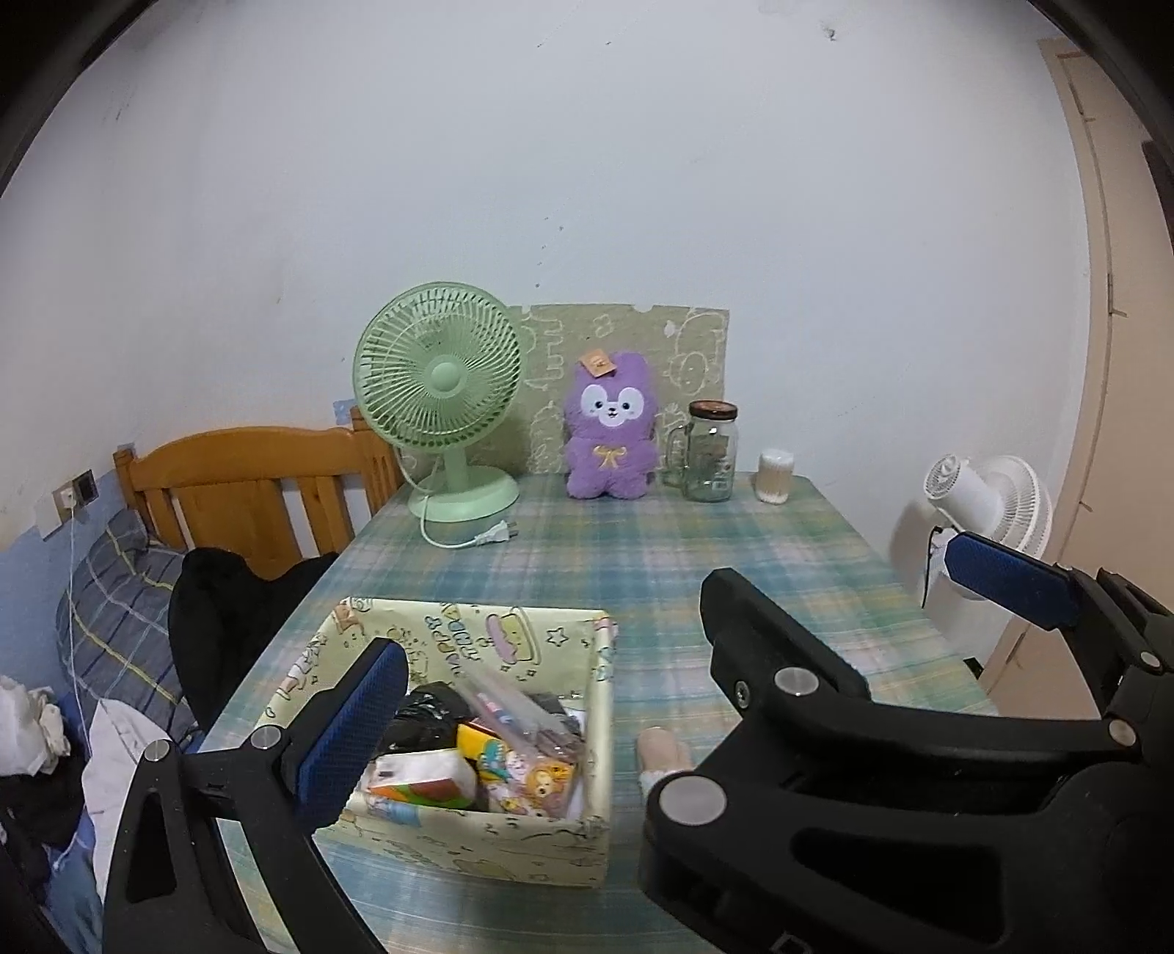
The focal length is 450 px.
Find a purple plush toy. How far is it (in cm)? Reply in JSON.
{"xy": [613, 409], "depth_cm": 63.6}
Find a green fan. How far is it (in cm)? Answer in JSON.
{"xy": [438, 359], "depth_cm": 47.6}
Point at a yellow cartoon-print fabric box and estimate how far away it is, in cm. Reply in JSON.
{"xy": [556, 650], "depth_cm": 29.4}
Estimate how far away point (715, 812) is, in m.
0.04
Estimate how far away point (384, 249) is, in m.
0.59
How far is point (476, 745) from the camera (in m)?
0.23
